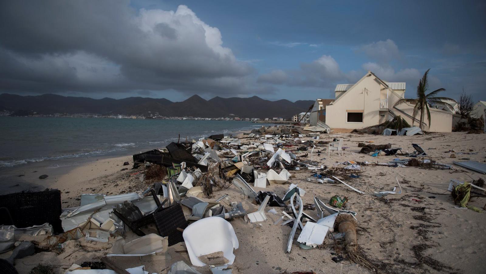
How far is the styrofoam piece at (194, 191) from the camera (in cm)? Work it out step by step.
Edge pixels: (186, 192), (203, 194)
True size ≈ 38.1 cm
Apparent size = √((203 - 186)² + (194 - 192)²) = 17 px
Focal length ≈ 240 px
Depth = focal length × true size / apparent size = 240 × 38.1 / 17 = 537.9 cm
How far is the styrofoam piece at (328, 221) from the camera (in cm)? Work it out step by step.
Edge pixels: (317, 221), (333, 227)
True size ≈ 26.9 cm
Apparent size = √((333 - 317)² + (227 - 221)²) = 17 px
Depth = focal length × true size / apparent size = 240 × 26.9 / 17 = 379.8 cm
